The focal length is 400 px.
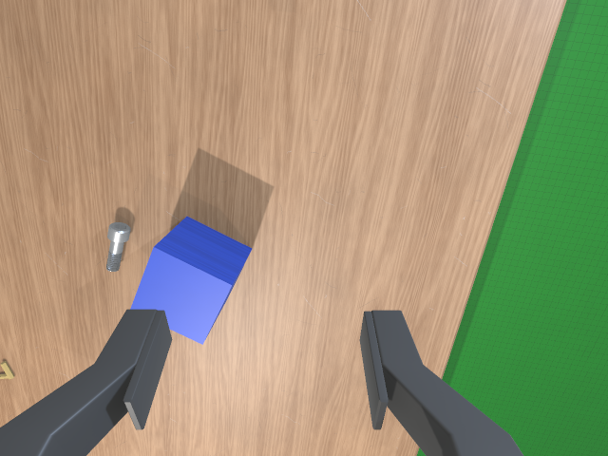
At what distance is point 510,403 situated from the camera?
1110mm

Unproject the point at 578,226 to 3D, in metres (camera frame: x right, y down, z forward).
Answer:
(0.611, -0.003, 0.903)

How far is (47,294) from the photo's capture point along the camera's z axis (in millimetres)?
355

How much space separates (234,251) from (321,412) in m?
0.181

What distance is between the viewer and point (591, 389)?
1.063m

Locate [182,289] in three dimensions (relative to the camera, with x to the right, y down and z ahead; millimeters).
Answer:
(-80, 41, 268)

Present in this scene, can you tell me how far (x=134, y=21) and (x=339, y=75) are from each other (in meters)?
0.136

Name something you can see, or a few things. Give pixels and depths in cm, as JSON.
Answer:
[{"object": "bolt", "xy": [117, 244], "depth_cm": 31.2}, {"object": "cube", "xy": [191, 277], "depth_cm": 26.4}]

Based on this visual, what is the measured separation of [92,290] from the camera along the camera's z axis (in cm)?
34.7

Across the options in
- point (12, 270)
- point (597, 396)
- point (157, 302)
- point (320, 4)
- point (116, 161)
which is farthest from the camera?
point (597, 396)

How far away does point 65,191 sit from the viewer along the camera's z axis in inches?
12.36

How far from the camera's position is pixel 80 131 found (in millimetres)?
294

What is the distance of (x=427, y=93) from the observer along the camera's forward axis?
25.6 centimetres

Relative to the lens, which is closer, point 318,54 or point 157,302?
point 318,54

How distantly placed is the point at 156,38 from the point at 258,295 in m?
0.199

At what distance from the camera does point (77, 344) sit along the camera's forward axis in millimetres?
373

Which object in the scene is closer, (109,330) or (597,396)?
(109,330)

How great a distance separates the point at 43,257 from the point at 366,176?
276 mm
